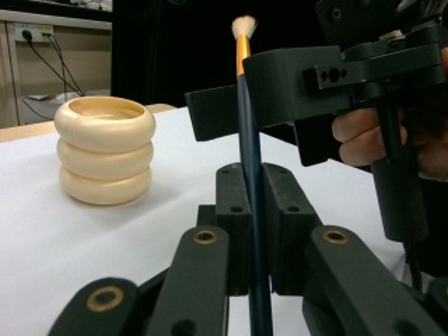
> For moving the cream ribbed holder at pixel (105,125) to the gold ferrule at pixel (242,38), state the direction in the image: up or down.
Up.
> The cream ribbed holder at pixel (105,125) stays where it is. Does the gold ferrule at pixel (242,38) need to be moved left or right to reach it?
Left.
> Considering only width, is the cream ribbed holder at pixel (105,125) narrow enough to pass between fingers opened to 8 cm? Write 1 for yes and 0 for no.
0
